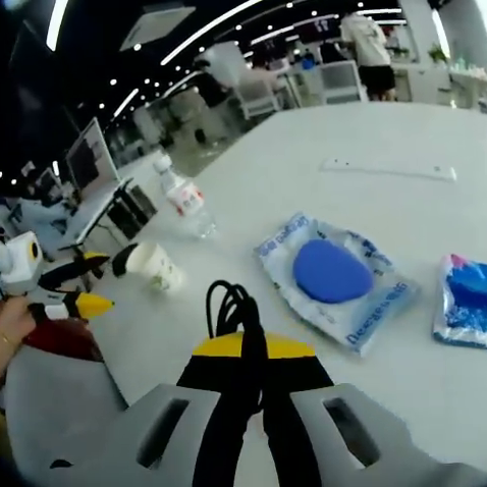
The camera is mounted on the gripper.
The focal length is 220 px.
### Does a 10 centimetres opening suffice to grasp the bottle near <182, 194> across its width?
yes

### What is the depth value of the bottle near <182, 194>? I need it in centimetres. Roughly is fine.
35

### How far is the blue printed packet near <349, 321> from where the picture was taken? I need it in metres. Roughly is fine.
0.19

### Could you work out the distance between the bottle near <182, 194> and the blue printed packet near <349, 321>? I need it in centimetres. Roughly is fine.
32

